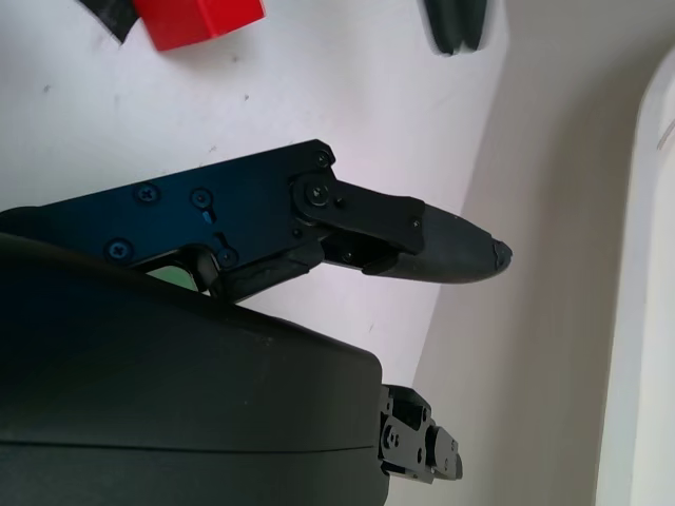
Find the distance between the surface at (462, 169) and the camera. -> 0.756 meters
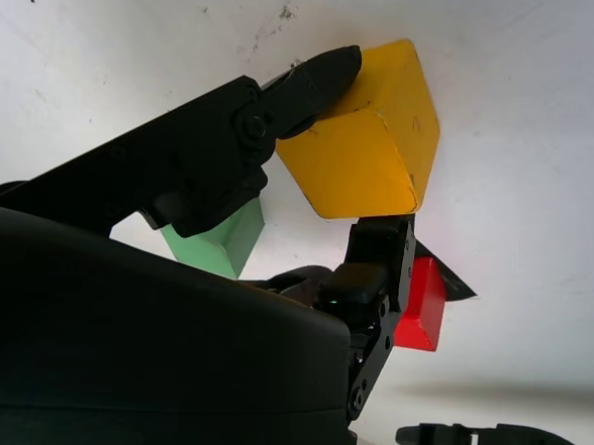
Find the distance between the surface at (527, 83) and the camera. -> 0.145 meters
